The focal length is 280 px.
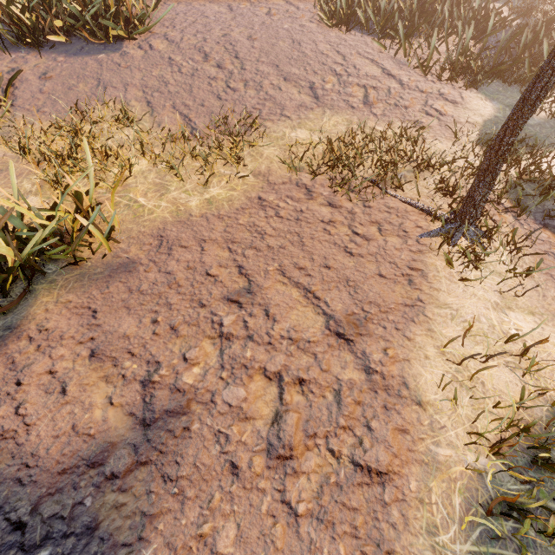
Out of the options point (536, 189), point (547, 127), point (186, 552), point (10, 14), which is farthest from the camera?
point (10, 14)

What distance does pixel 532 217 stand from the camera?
447cm

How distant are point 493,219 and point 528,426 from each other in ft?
10.7

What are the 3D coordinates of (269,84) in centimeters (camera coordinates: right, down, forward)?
(-20, -461, 663)

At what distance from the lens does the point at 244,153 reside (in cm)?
549

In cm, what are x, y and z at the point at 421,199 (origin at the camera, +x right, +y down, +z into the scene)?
(245, -133, 475)

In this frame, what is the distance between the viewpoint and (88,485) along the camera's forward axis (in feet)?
7.05

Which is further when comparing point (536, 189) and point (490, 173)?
point (536, 189)

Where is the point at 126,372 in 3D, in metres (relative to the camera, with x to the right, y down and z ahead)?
(-1.49, 0.93, 2.73)

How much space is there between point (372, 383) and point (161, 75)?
783cm

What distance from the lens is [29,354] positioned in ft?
9.23

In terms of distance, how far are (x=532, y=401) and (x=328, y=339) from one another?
2008mm

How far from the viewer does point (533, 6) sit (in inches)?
376

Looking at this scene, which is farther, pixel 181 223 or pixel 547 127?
pixel 547 127

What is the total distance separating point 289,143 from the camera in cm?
570

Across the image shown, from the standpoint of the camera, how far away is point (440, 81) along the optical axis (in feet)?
21.9

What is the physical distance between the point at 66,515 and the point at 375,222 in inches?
185

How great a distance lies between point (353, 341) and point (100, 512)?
101 inches

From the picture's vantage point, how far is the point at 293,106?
632cm

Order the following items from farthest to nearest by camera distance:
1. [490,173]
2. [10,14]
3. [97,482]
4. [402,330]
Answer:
[10,14] → [490,173] → [402,330] → [97,482]

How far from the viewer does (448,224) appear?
417cm

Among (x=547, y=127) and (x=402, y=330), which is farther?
(x=547, y=127)

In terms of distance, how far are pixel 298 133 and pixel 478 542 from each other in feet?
21.0
